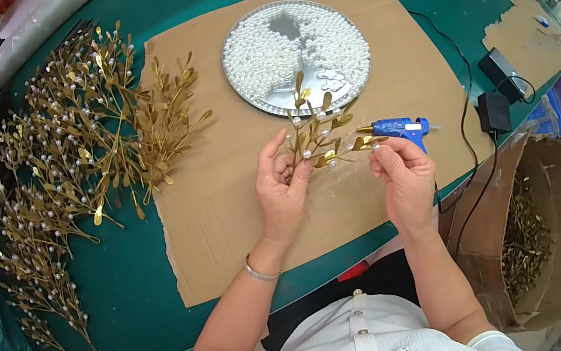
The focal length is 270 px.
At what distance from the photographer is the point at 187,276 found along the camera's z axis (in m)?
0.386

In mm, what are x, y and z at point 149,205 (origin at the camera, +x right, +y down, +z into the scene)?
(-216, 51, 407)

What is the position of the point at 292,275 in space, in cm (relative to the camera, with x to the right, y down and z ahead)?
(1.7, 15.0, 38.6)

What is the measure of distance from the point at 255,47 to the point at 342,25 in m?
0.176

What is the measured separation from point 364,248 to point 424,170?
18.0 centimetres

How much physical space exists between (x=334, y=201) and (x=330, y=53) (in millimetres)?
258

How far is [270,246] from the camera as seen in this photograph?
34.1 centimetres

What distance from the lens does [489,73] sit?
452 mm

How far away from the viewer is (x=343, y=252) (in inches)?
15.59

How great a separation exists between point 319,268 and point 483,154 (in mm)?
375

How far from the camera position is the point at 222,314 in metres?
0.324

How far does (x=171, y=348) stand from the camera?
14.31 inches

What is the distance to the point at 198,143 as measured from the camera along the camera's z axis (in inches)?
16.62

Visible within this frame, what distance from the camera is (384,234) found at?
408 millimetres

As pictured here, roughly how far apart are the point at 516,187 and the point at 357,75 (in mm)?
777

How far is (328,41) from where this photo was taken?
43.9cm

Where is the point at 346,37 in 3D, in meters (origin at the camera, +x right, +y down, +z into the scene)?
(0.122, -0.256, 0.444)
